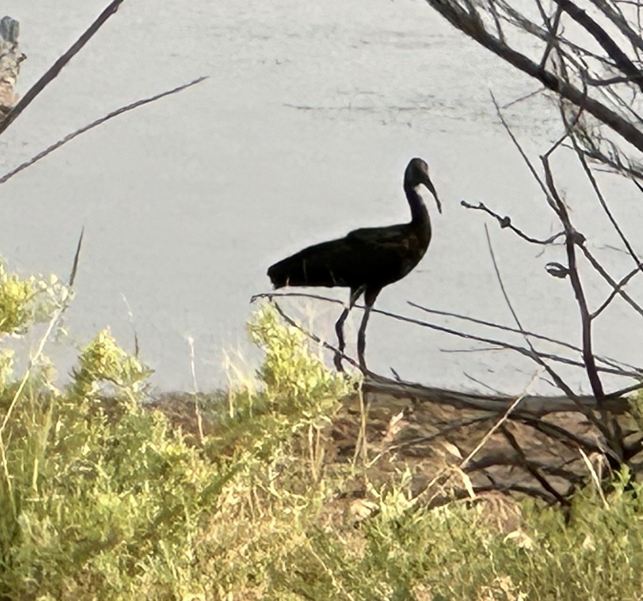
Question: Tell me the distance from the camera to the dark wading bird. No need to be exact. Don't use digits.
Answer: Three hundred thirty-seven centimetres

